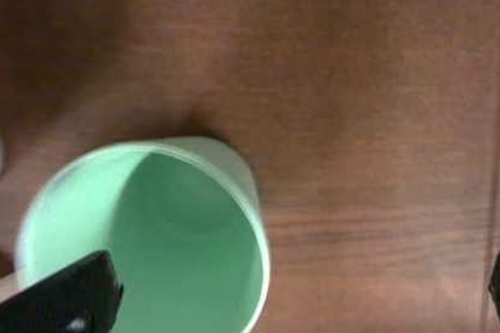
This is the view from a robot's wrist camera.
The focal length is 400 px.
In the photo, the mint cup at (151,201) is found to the left of the gripper.
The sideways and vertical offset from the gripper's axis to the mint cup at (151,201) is 8.0 cm left and 4.8 cm down.
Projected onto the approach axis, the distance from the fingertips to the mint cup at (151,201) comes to 9.3 cm.
